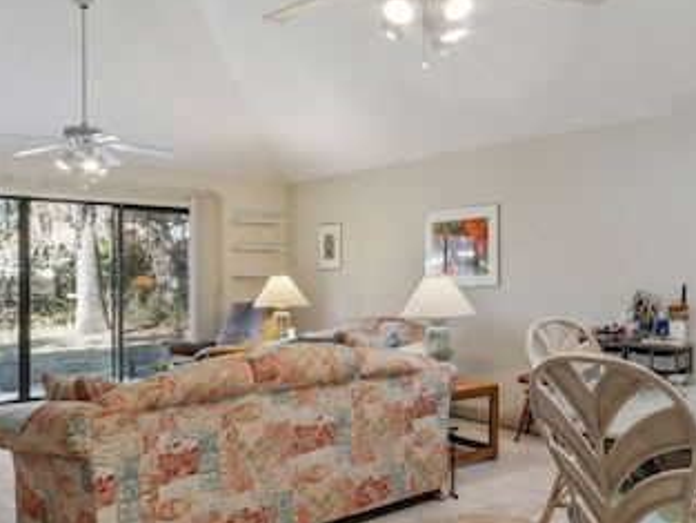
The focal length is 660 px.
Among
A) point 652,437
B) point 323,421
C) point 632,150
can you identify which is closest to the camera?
point 652,437

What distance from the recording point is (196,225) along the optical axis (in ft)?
24.2

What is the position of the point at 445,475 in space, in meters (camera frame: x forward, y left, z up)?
(3.53, -0.55, -1.18)

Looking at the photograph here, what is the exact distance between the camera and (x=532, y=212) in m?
5.16

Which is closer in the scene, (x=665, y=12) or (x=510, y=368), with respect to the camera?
(x=665, y=12)

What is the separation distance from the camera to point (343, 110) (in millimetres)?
5855

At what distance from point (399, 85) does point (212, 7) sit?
1.52 metres

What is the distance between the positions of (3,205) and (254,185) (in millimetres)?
2518

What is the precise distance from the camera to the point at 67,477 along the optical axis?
2640mm

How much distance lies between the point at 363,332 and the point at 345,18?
261cm

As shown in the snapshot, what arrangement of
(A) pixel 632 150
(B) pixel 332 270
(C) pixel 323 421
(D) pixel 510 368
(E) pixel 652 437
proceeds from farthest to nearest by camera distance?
(B) pixel 332 270
(D) pixel 510 368
(A) pixel 632 150
(C) pixel 323 421
(E) pixel 652 437

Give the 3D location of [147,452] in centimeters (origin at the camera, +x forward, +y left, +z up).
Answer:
(260, 75, -74)

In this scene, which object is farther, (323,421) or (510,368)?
(510,368)

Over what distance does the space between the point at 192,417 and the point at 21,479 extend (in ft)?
2.99

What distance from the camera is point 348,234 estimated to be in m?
7.11

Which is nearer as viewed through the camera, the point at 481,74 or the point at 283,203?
the point at 481,74

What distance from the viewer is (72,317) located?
6951 mm

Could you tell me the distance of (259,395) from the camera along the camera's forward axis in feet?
9.36

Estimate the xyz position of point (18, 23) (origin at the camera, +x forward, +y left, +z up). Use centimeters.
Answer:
(497, 226, 165)

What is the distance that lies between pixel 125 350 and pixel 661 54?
5823 mm

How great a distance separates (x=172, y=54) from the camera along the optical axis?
5621mm

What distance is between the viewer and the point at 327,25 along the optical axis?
4.79 m

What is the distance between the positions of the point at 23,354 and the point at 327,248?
3.15 m
